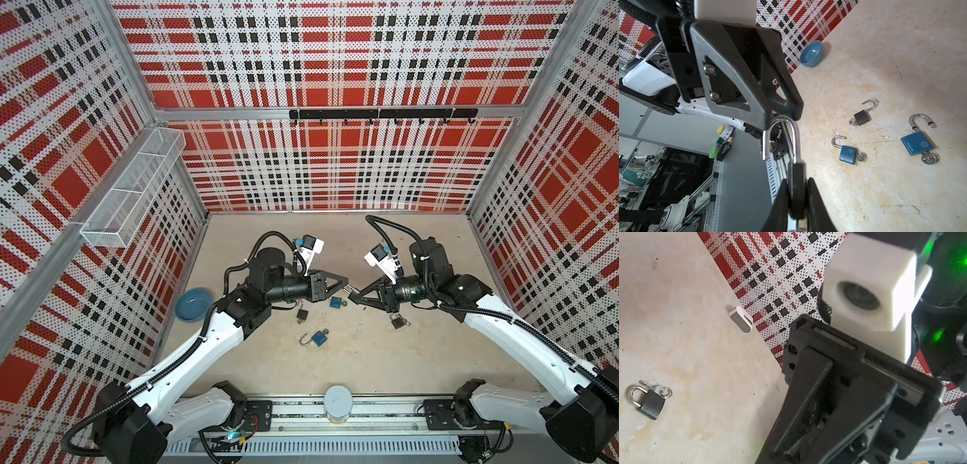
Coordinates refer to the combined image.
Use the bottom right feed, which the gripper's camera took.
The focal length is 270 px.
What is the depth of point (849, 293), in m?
0.121
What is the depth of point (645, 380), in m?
0.402
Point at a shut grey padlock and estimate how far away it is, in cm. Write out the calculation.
Location: (649, 402)
Edges: (630, 385), (663, 406)
Apparent size = sqrt((663 - 630)^2 + (406 - 385)^2) = 39 px
True size ≈ 5.3 cm
Distance from the camera = focal length * true size / apparent size = 270 * 5.3 / 39 = 36.7 cm
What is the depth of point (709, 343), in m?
0.549
